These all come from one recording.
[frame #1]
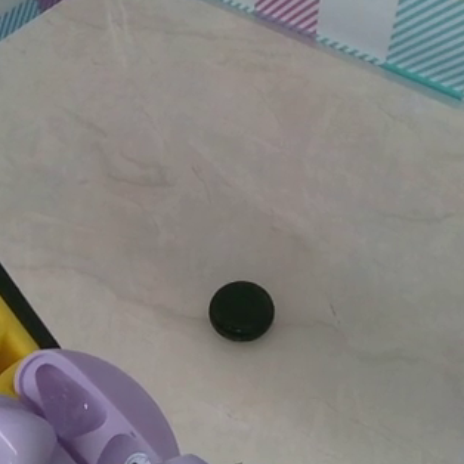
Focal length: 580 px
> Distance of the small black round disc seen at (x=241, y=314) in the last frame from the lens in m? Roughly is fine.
0.43
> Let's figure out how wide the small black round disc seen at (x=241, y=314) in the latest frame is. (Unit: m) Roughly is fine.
0.05
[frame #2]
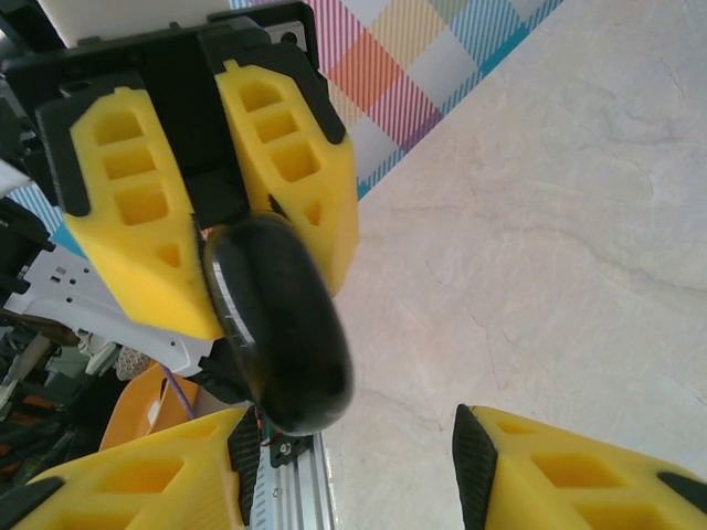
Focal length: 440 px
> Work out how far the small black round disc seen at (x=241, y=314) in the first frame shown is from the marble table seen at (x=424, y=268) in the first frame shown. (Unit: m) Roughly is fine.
0.15
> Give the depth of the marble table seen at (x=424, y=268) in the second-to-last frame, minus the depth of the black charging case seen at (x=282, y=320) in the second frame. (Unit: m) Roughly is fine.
0.38
